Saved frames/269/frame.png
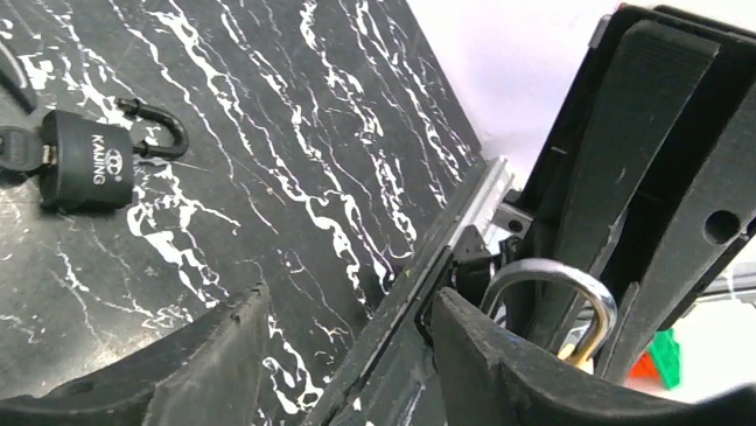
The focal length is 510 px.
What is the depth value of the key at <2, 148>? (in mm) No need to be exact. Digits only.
281
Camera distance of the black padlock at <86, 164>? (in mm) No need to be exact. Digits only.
302
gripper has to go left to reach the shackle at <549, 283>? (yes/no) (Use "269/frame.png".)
no
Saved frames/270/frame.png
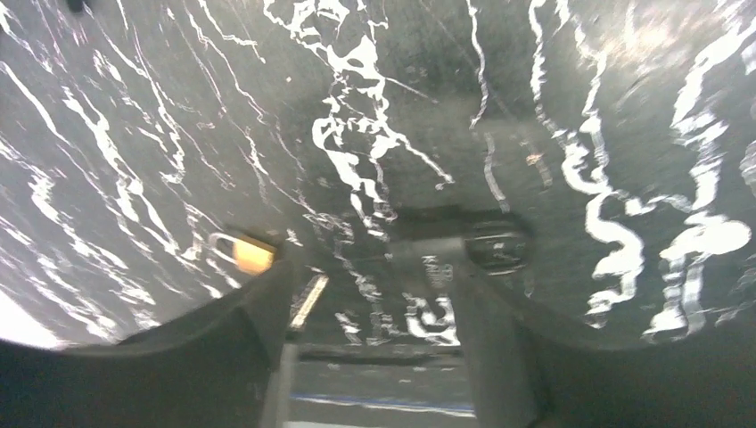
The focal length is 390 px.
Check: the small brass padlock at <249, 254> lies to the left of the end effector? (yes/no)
yes
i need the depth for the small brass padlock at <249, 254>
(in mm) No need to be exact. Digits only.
310
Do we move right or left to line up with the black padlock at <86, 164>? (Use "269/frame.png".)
left
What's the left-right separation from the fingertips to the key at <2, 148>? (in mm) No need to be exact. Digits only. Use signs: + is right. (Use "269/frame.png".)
-197
